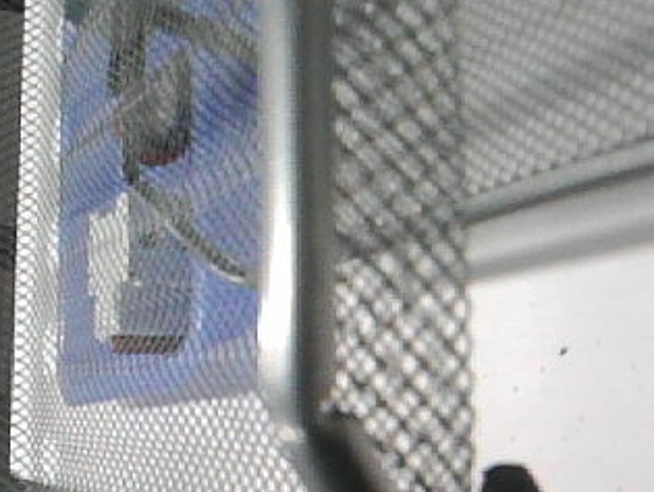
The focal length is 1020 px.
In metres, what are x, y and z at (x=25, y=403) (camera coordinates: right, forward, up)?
(-0.089, 0.316, -0.047)

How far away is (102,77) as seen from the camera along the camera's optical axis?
0.967 ft

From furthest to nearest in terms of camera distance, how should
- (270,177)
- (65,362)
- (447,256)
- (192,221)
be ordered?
(65,362), (192,221), (447,256), (270,177)

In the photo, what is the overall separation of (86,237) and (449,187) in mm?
211

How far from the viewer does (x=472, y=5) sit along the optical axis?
278mm

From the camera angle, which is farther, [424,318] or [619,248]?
[619,248]

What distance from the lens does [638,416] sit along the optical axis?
0.22 metres

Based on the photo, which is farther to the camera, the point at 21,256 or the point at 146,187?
the point at 21,256

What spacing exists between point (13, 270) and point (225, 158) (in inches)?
4.09

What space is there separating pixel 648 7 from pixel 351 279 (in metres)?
0.16

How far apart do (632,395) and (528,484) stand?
125 millimetres

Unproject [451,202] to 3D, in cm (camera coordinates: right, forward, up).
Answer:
(1.3, 10.5, 0.5)

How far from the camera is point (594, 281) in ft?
0.78

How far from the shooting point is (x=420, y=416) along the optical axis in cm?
9.8

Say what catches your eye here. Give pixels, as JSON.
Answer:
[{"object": "mesh wall", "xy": [295, 117]}]

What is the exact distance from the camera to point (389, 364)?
0.09 metres

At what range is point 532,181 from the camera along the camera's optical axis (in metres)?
0.19

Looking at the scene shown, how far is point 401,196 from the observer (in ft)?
0.32
